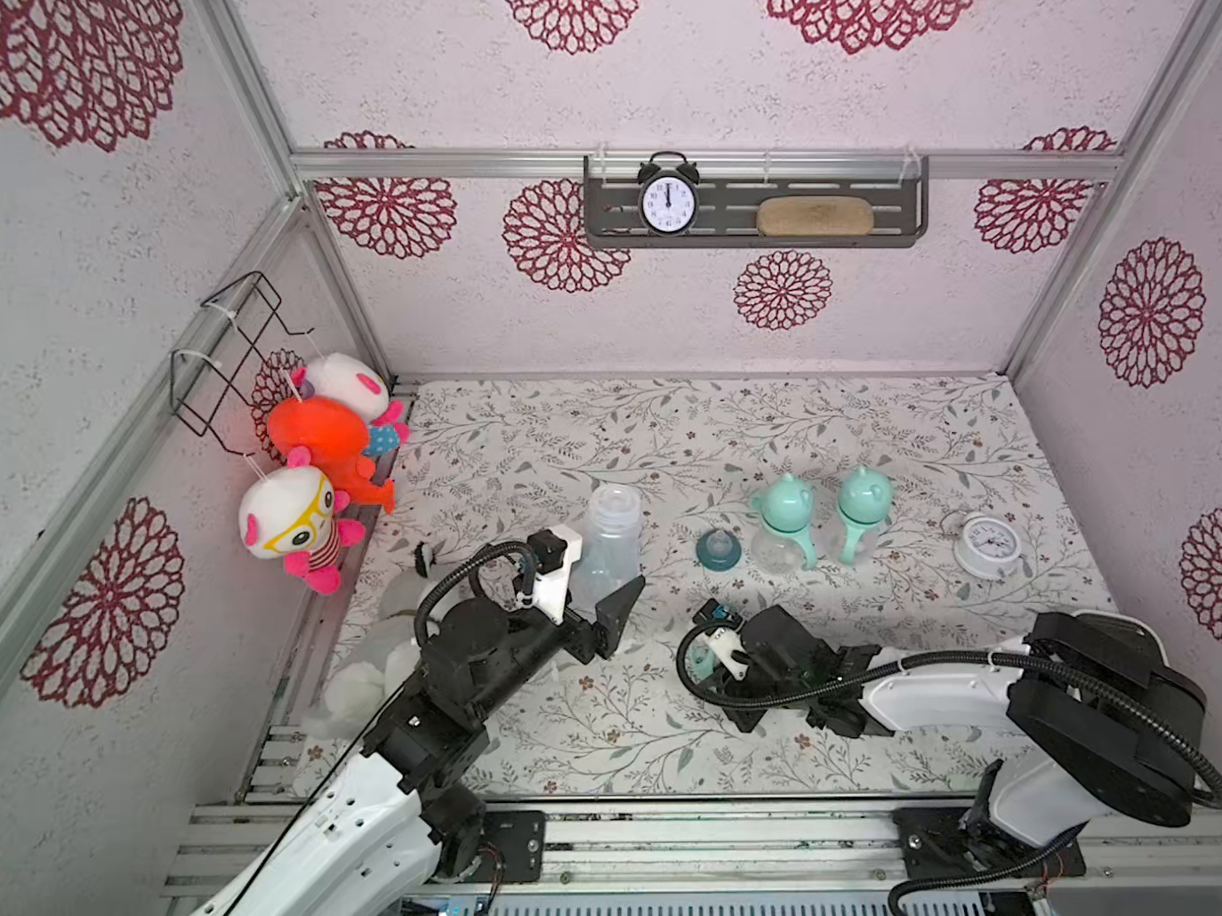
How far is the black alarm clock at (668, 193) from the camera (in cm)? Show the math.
Actual span ≈ 13.0 cm
Opposite edges: (668, 147), (668, 239)
Apparent span = 239 - 147 = 92 px
Focal length ≈ 660 px
Distance = focal length * actual span / apparent span = 660 * 13.0 / 92 = 93.3 cm
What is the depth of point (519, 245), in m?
1.067
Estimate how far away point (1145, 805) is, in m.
0.454
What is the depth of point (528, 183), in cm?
99.3
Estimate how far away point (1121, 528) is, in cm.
99.8
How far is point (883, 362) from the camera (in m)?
1.268
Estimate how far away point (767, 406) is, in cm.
119.5
